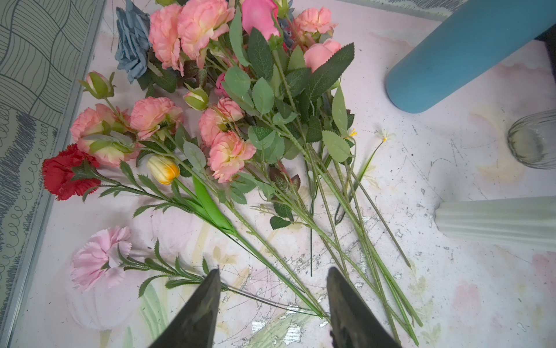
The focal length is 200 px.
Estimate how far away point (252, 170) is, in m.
0.298
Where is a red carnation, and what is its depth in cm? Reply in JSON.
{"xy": [64, 172], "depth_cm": 23.9}
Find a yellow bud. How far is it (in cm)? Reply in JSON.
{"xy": [162, 168], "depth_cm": 26.9}
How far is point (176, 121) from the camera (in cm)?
28.2
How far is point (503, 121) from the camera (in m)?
0.406
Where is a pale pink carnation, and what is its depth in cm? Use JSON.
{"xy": [96, 259], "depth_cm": 22.8}
